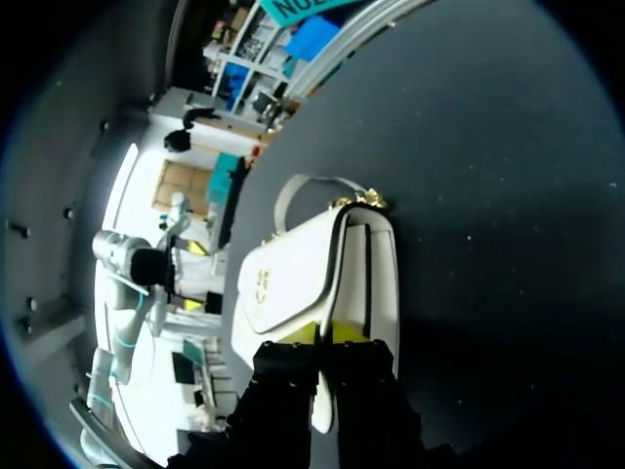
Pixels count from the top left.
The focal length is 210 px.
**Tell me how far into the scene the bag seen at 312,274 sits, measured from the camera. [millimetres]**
The estimated depth of the bag seen at 312,274 from the camera is 118 mm.

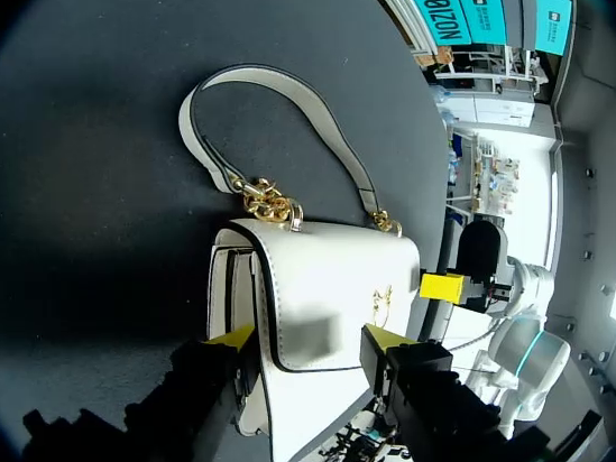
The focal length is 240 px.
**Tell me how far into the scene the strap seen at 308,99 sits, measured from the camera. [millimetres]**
The estimated depth of the strap seen at 308,99 from the camera is 141 mm.

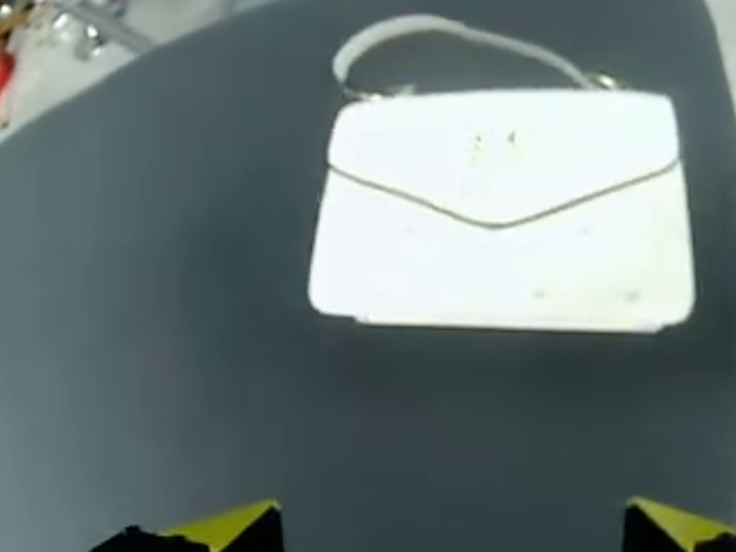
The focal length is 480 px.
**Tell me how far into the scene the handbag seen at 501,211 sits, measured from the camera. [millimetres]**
The estimated depth of the handbag seen at 501,211 from the camera is 229 mm.

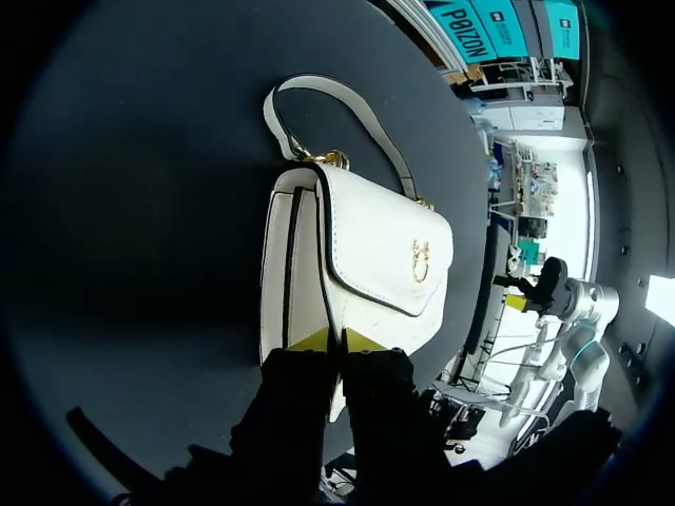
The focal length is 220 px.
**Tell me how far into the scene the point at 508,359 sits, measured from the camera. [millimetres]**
The estimated depth of the point at 508,359 from the camera is 2926 mm.

